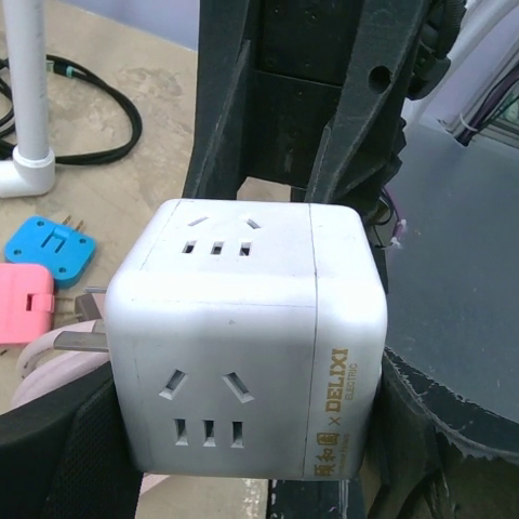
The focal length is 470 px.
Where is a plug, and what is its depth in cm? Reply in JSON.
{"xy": [48, 243], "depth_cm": 41.0}
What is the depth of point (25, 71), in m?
0.344
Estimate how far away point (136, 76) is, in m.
0.603
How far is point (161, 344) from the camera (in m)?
0.092
